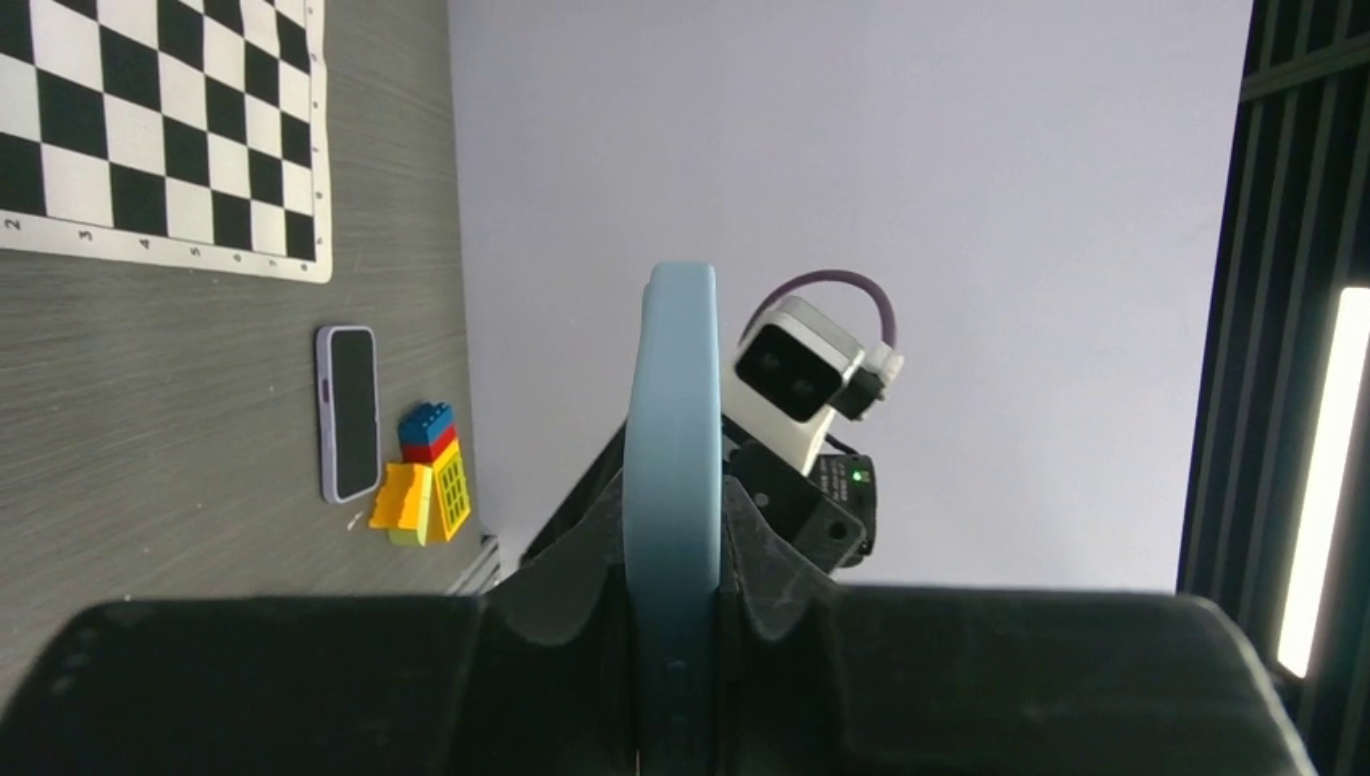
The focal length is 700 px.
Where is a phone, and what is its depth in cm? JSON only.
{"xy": [344, 343], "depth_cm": 60.1}
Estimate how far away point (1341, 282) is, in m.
1.990
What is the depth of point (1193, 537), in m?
2.643
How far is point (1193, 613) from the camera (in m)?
0.034
